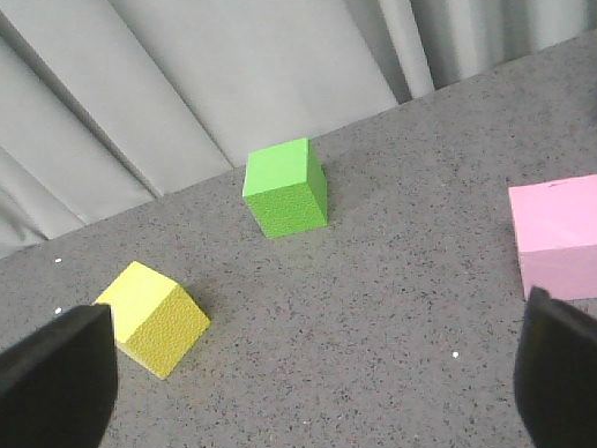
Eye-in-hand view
Prompt: how far past the surface at (549, 281) is the surface at (448, 111), depth-wise
Report lengths in meters.
Response: 0.193

Prompt: Tell me the distance from the camera to the surface at (267, 56). Report lengths in meters.
Response: 0.554

Prompt: Looking at this photo, is the surface at (278, 209) or the surface at (8, 290) farther from where the picture was taken?
Response: surface at (8, 290)

Prompt: How much is the distance from the surface at (144, 289) to the surface at (448, 111) in meters?
Response: 0.339

